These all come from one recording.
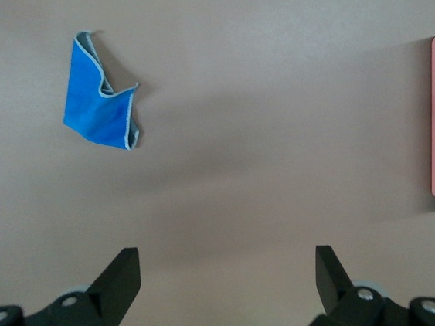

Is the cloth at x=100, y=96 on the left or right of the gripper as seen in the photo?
Left.
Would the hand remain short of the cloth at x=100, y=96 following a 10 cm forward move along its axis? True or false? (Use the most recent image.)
true
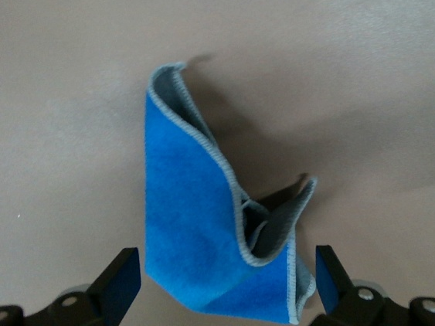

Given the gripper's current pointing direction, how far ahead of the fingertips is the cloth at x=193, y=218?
4.1 cm along the approach axis.
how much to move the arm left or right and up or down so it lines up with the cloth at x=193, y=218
2.7 cm left and 0.3 cm up should do it.
